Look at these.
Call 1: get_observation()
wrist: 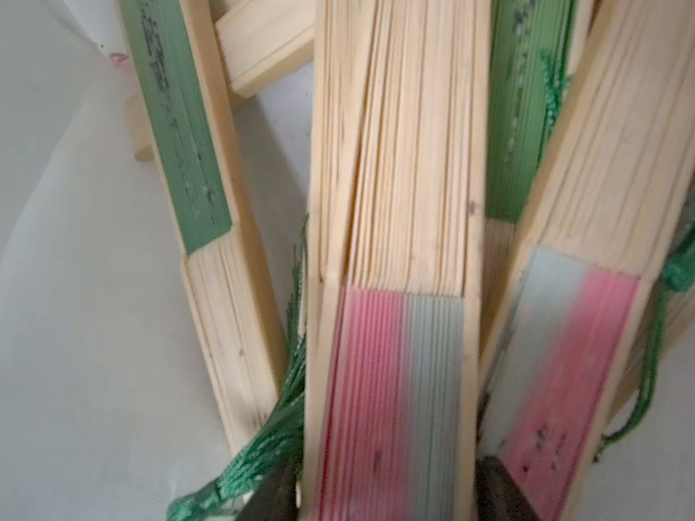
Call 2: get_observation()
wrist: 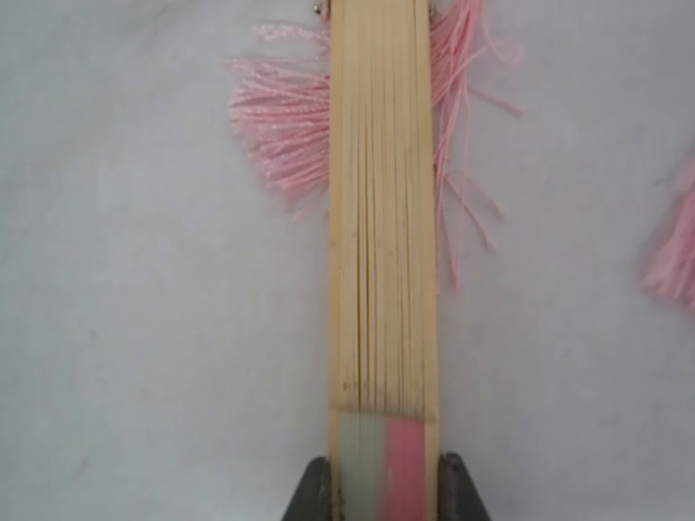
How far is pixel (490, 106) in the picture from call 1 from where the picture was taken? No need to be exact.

9 cm.

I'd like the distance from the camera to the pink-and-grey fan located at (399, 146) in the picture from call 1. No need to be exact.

9 cm.

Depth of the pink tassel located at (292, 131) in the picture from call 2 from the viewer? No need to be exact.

10 cm.

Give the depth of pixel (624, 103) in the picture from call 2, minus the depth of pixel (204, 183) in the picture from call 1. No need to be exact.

-5 cm.

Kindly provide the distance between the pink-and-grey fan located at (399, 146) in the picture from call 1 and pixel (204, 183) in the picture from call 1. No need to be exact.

8 cm.

